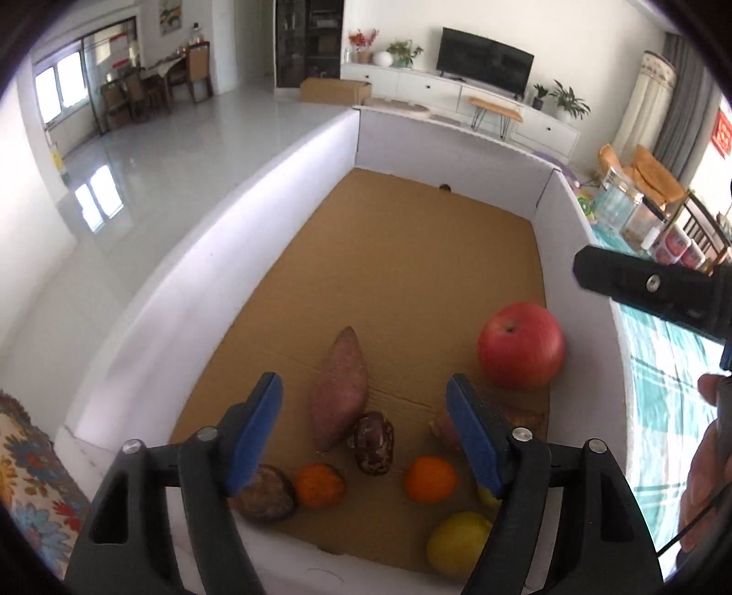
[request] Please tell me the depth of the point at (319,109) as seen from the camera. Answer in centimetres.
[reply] 210 cm
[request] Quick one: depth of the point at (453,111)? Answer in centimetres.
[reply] 207 cm
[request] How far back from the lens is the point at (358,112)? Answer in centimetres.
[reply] 32 cm
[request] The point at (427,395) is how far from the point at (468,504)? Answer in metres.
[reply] 0.09 m
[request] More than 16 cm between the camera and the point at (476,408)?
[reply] no
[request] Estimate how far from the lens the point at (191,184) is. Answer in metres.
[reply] 1.41 m
